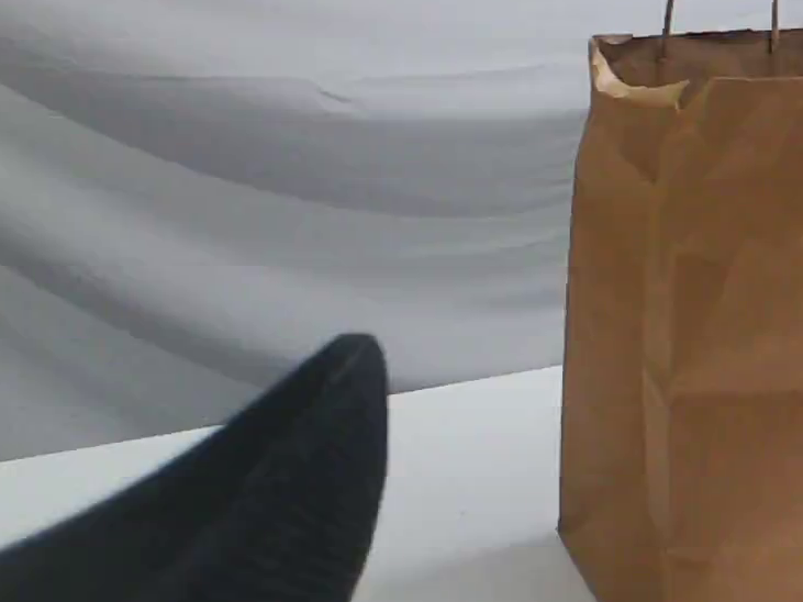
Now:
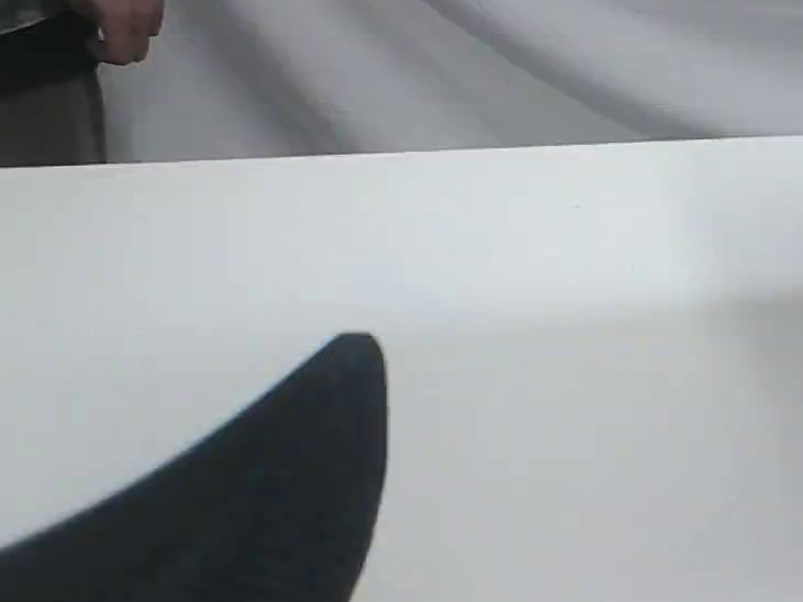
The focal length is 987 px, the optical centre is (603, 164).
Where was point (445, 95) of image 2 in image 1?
[51, 375]
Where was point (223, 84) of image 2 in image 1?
out of view
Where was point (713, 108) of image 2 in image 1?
hidden
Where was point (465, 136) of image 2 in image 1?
[76, 420]
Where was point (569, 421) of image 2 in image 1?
out of view
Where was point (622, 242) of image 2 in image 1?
hidden
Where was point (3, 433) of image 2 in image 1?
out of view
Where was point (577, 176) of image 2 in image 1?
hidden
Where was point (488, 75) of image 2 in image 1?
[104, 347]
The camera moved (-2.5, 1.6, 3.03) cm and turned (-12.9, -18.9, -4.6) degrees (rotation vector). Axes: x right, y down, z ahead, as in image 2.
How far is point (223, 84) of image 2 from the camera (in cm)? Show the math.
Match in image 1: out of view, so can't triangulate
Estimated depth ≈ 123.5 cm
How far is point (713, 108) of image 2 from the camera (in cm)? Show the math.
Match in image 1: hidden, so can't triangulate
Estimated depth ≈ 130.7 cm
